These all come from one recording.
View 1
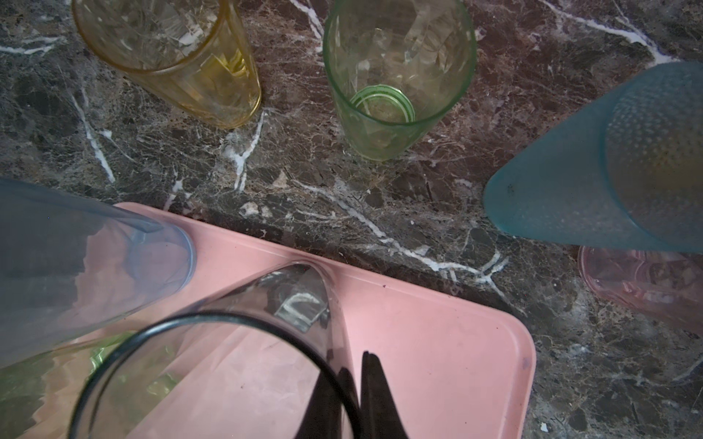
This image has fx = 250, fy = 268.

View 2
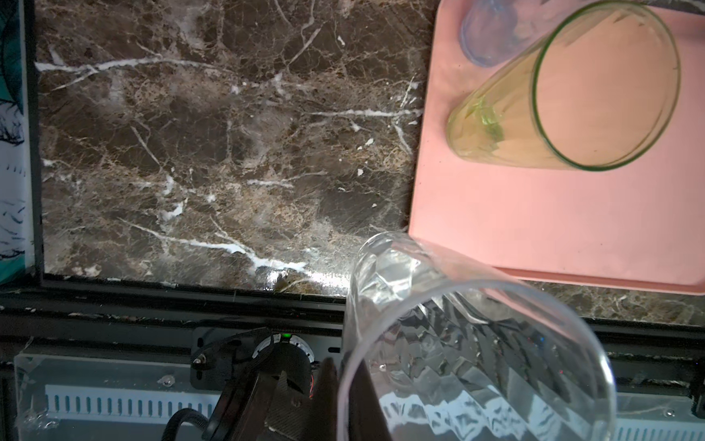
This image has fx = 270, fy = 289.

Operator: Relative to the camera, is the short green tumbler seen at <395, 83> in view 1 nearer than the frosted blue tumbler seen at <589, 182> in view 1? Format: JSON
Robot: {"estimate": false}
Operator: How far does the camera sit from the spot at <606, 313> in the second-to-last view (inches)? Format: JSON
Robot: {"estimate_in": 8.5}
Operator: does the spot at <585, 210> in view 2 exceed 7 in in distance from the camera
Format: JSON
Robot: {"estimate": true}
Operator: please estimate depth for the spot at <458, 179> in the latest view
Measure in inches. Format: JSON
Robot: {"estimate_in": 11.6}
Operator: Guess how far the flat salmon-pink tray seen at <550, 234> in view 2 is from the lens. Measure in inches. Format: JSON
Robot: {"estimate_in": 12.4}
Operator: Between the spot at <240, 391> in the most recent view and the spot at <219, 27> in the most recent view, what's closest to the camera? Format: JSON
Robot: {"estimate": "spot at <240, 391> in the most recent view"}
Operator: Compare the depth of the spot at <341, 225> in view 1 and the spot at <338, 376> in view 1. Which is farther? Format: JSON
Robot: {"estimate": "spot at <341, 225> in view 1"}
